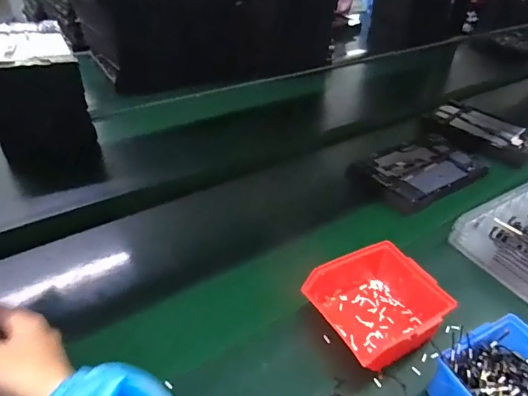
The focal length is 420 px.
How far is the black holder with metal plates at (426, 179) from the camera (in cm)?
78.4
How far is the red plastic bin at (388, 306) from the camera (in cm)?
50.2
